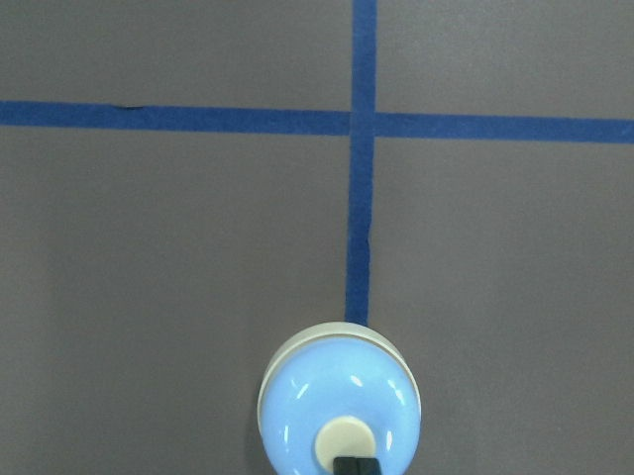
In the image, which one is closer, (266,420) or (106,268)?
(266,420)

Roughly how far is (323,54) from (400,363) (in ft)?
0.413

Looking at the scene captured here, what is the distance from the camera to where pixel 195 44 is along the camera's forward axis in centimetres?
18.4

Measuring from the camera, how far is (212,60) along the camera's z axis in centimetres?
18.5

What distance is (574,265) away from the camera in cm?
19.0

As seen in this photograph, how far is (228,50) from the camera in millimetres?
185

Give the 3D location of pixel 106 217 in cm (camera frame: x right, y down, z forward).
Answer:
(-8.6, -0.8, 18.7)

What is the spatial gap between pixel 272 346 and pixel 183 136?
9.4cm

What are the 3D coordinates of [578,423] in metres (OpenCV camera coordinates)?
(0.110, 0.079, 0.192)

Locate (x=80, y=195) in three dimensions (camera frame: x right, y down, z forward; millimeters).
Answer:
(-96, -17, 186)

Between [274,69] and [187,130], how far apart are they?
0.043 m

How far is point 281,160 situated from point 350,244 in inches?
1.75

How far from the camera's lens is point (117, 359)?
0.621 feet

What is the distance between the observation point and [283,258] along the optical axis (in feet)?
0.618

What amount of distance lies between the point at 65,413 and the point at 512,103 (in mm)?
225

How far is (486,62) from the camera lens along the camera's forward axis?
18.6 centimetres

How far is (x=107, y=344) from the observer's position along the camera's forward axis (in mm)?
189

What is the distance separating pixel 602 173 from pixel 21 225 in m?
0.240

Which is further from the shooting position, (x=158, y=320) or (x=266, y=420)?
(x=158, y=320)

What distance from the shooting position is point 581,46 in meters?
0.186

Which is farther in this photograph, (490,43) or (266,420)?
(490,43)
